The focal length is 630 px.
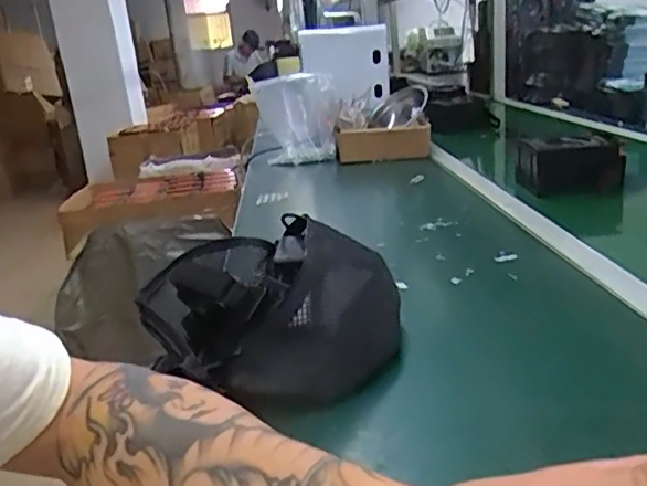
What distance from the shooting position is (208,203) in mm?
2038

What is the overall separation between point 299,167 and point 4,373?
3.548 ft

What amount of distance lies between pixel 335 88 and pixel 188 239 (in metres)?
0.744

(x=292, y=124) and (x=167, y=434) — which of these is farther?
(x=292, y=124)

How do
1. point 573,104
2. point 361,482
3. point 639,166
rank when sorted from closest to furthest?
point 361,482 < point 639,166 < point 573,104

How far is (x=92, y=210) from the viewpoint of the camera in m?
1.996

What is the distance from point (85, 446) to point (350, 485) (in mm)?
173

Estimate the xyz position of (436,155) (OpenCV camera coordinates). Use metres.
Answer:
(0.230, -0.178, 1.276)

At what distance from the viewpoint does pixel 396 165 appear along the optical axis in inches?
50.83

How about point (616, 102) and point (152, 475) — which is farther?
point (616, 102)

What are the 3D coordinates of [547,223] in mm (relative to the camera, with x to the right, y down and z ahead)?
(304, -26, 855)

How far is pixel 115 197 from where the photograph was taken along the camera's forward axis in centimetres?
202.9

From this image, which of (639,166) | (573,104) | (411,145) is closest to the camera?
(411,145)

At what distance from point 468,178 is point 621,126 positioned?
23.30 inches

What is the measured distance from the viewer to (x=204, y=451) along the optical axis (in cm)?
32.2

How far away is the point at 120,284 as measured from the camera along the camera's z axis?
6.390 ft

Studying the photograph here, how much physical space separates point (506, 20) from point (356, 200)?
1025mm

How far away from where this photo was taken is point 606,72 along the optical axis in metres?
1.634

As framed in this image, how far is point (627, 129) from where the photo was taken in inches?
57.00

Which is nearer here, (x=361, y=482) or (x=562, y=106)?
(x=361, y=482)

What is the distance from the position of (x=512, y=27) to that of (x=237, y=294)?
1.759 metres

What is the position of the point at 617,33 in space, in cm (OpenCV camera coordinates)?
(74.5, -53.0, 159.3)

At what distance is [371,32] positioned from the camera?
139.9cm
